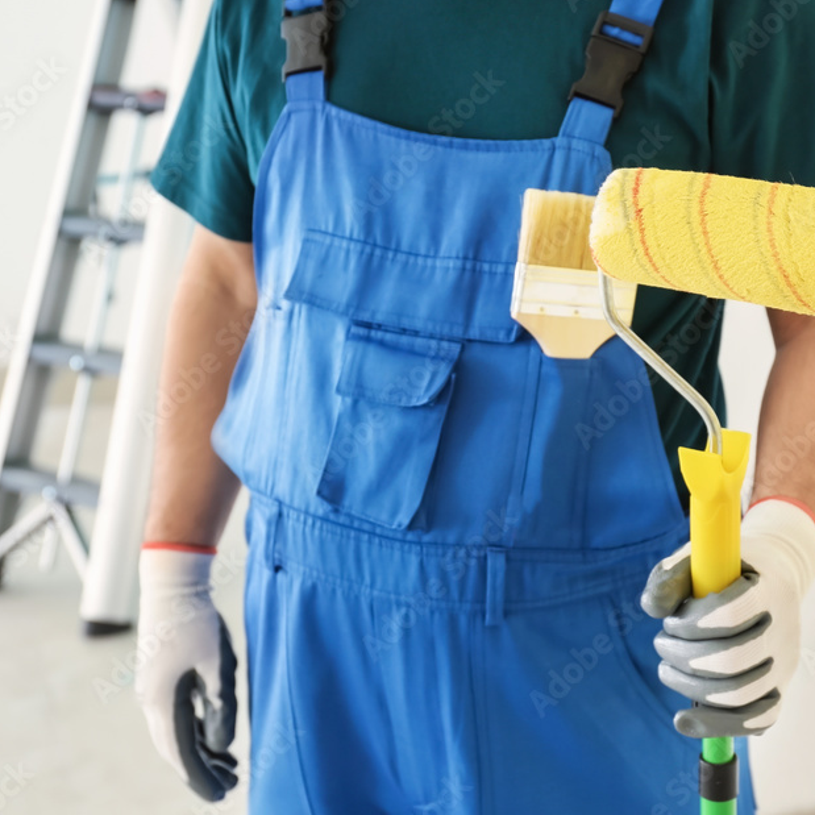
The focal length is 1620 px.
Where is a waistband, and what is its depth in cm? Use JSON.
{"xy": [449, 565], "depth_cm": 128.3}
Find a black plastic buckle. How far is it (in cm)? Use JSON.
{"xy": [611, 61], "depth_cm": 124.5}
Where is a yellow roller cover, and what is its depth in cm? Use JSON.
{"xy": [761, 242], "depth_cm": 99.4}
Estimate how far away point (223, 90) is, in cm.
144.2
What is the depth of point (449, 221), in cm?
128.7
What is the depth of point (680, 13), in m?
1.266
